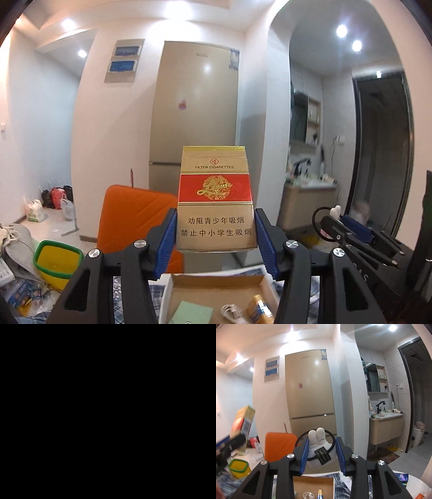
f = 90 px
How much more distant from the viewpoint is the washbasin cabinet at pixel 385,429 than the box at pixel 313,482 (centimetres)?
~85 cm
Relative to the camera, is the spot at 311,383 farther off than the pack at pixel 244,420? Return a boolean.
True
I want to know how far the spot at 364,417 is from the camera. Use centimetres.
~114 cm
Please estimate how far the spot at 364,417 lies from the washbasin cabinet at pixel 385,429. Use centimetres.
~47 cm
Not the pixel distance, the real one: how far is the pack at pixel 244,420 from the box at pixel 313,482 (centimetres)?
~38 cm
